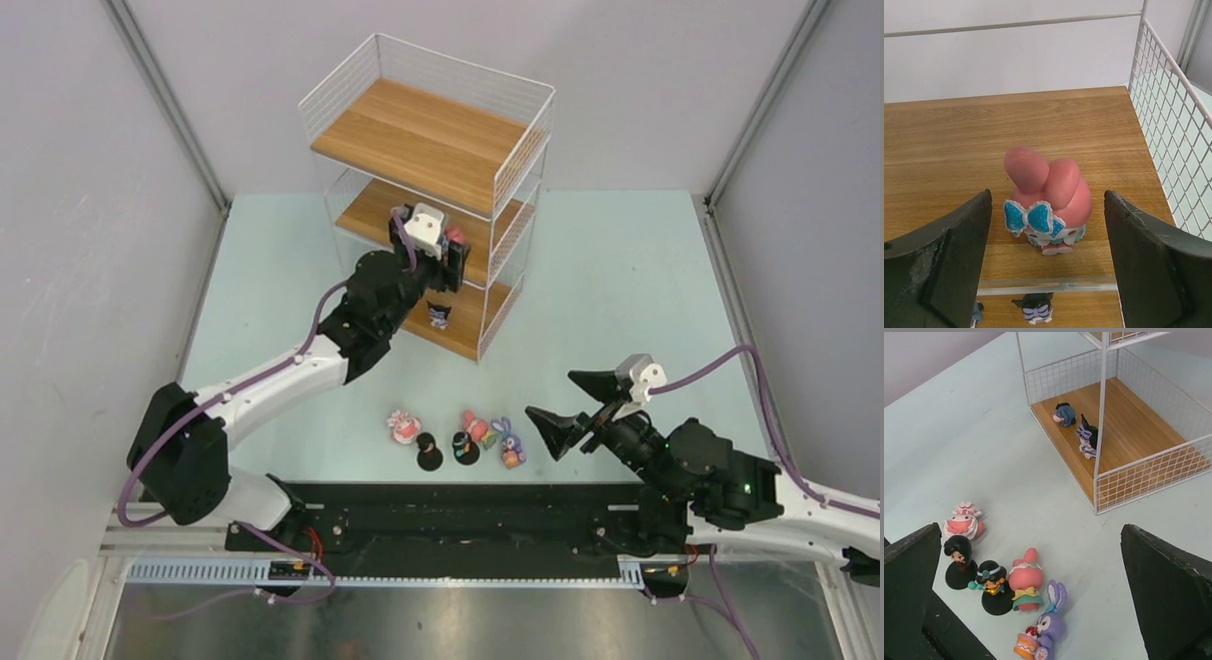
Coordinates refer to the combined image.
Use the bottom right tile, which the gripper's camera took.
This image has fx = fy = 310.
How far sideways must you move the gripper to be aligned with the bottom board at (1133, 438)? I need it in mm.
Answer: Right by 170 millimetres.
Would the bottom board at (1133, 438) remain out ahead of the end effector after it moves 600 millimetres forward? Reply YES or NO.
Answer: NO.
